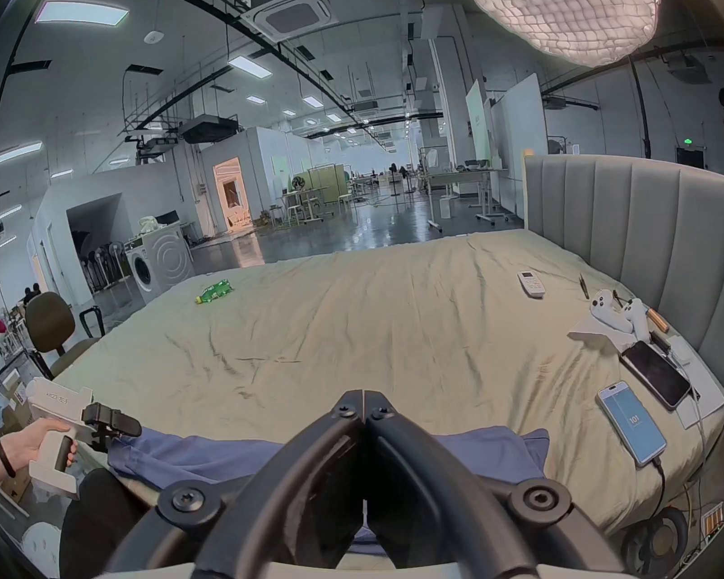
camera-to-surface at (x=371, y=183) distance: 6.68 m
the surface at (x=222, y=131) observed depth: 5.79 m
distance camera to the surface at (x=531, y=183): 0.91 m
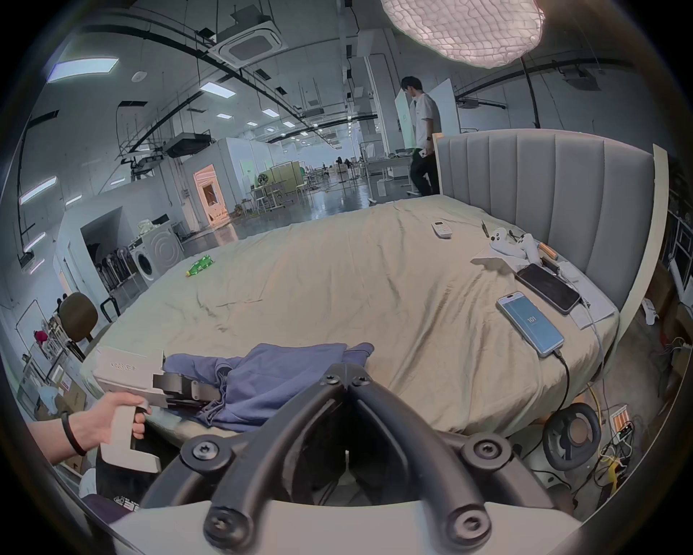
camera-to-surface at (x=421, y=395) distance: 0.24 m
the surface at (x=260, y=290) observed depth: 0.57 m
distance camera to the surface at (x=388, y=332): 0.35 m
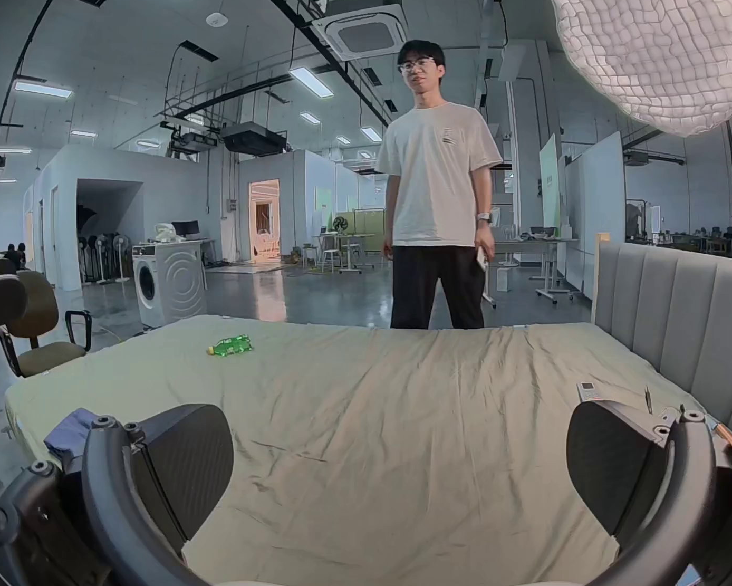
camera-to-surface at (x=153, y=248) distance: 2.40 m
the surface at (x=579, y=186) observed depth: 2.97 m
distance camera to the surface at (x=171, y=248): 2.53 m
